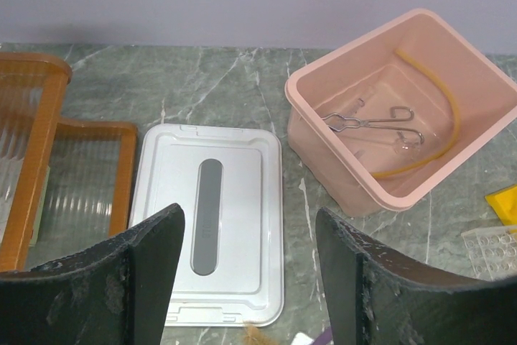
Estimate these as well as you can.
which direction does the pink bin near (411, 66) need to be dragged to reach the white lid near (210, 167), right or left?
left

Hey, quick question: would the pink bin near (411, 66) be too wide for the gripper if the fingers open to 20 in? Return a boolean.
false

Which is it in the photo: is the white lid up or down from the pink bin near (411, 66)?
down

